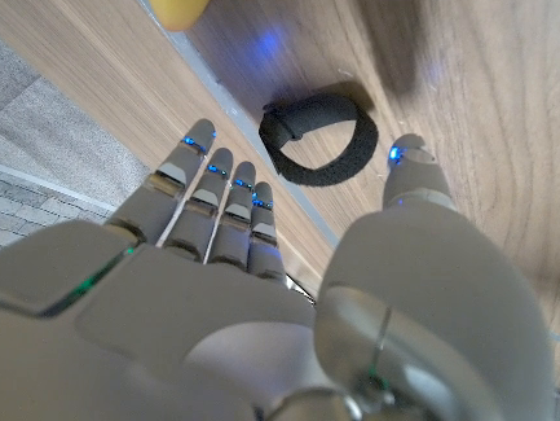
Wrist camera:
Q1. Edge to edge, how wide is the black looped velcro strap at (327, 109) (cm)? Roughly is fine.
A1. Roughly 6 centimetres.

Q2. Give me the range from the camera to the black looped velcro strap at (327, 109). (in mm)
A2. Somewhere near 174 millimetres.

